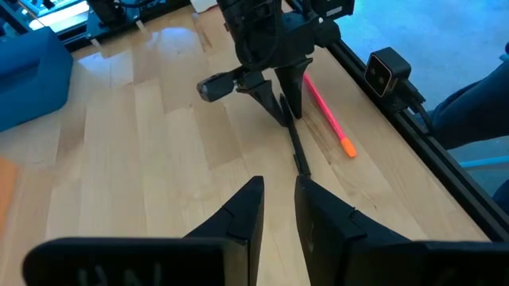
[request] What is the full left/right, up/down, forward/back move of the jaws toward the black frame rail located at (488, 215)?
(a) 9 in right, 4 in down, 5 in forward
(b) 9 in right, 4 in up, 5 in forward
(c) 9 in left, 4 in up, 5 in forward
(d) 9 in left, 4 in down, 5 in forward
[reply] a
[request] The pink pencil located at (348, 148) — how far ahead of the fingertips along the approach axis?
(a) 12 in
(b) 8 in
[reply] b
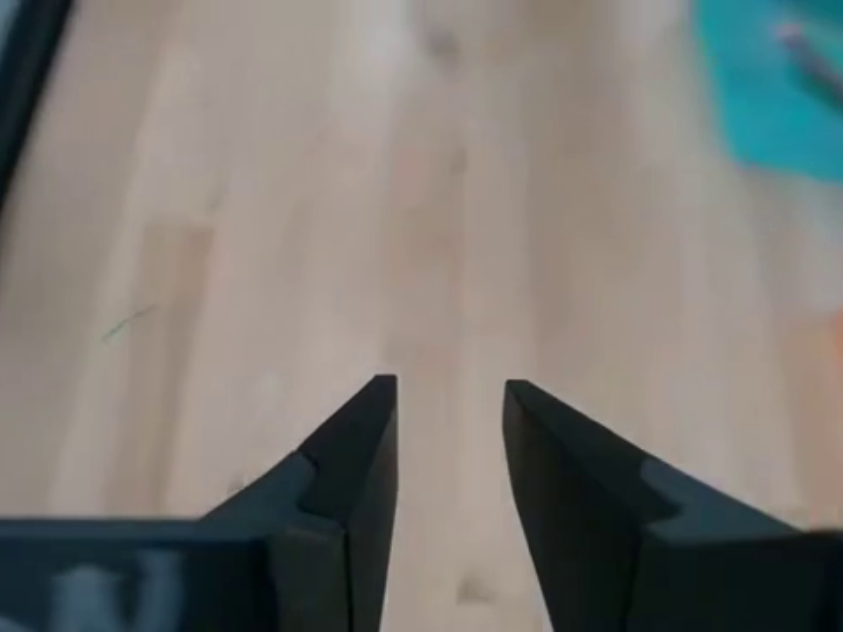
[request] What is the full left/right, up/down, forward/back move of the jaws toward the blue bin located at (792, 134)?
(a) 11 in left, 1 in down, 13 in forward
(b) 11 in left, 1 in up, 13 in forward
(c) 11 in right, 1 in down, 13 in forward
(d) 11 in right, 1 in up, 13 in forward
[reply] d
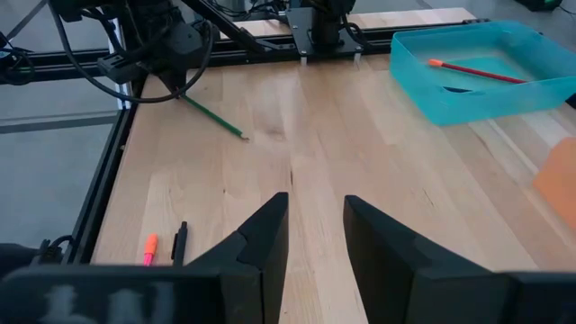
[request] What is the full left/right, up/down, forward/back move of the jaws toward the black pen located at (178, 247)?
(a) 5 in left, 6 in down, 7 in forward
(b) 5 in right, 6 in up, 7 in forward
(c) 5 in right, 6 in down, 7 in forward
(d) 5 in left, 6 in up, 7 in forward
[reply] a
